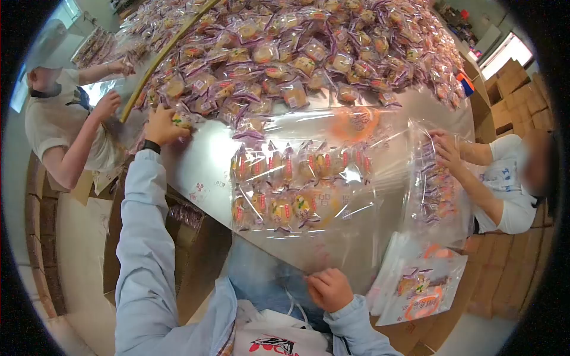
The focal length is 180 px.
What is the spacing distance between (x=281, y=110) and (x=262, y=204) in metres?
0.26

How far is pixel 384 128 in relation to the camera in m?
0.46

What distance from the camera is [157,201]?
299 mm

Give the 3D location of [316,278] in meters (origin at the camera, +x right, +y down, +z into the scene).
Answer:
(0.073, 0.216, 0.338)

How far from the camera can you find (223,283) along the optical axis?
0.41 meters

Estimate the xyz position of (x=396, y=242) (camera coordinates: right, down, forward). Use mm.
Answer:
(308, 178, 395)

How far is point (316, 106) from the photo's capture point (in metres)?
0.49

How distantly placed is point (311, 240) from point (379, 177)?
0.24 m

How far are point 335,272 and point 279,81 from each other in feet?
1.62

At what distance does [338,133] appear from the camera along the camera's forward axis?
0.48 metres

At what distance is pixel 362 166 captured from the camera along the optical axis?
1.297 feet

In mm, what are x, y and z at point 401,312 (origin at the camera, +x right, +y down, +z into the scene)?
(367, 417, 344)

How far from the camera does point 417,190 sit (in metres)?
0.45

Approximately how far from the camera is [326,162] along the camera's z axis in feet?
1.27

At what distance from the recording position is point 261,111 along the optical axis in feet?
1.40
